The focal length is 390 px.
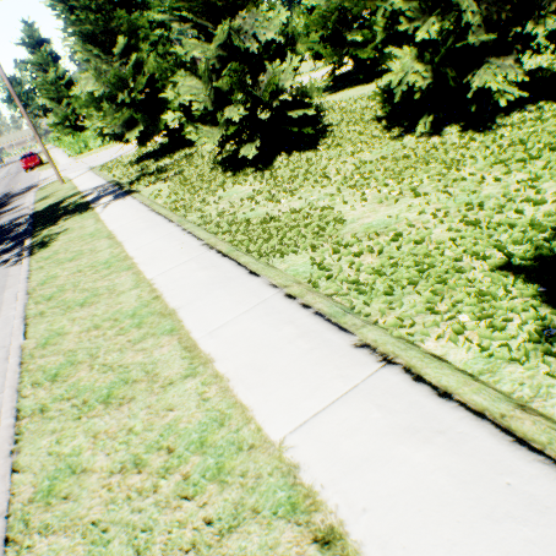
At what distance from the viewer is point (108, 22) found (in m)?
14.8

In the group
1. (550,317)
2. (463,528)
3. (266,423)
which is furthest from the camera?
(550,317)

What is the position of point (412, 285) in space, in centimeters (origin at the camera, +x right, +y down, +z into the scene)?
(144, 8, 428)

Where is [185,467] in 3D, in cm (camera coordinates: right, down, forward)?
(-69, 141, 296)

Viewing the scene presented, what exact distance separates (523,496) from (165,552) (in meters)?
2.10

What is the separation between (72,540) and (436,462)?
2.47 m

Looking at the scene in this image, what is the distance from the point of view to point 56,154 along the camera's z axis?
48805 millimetres

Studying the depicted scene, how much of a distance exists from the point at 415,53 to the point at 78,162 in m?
29.8

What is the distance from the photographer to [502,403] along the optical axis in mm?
2709

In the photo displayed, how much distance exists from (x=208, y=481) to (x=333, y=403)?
1070mm

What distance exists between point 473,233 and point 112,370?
14.7ft

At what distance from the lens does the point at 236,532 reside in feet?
8.07

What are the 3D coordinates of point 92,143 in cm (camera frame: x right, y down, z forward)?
(-1828, -1322, 3742)

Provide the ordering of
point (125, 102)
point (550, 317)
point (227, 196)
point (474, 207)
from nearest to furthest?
point (550, 317) → point (474, 207) → point (227, 196) → point (125, 102)

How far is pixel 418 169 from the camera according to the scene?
7268mm

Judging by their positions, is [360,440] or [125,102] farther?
[125,102]

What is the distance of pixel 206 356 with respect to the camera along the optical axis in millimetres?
4037

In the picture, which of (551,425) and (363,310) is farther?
(363,310)

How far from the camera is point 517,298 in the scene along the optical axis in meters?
3.67

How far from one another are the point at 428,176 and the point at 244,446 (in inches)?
218

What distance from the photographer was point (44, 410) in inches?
158

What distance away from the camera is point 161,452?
314 centimetres

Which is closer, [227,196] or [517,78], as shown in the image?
[517,78]
